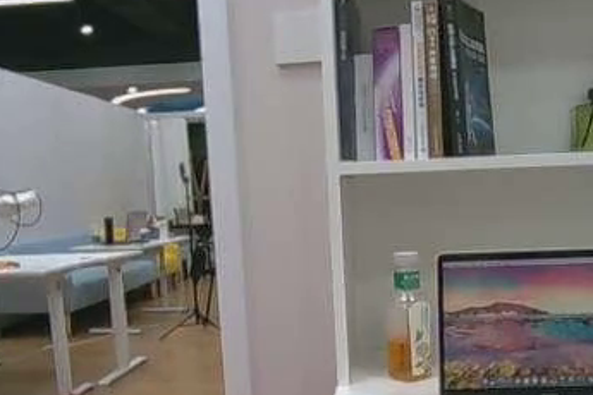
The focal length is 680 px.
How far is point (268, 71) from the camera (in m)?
1.230
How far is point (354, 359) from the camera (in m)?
1.212
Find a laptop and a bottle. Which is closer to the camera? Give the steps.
Laptop: at (549, 334), depth: about 90.5 cm
Bottle: at (408, 316), depth: about 104.1 cm
Depths: 90.5 < 104.1
Closer: laptop
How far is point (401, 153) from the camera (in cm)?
106.1
